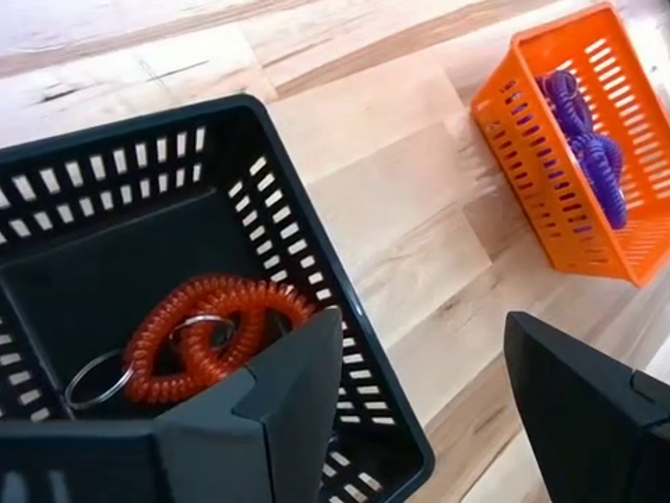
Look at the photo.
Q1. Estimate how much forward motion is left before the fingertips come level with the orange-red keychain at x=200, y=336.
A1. 2.3 in.

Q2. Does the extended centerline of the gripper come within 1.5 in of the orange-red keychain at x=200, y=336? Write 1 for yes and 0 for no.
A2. 0

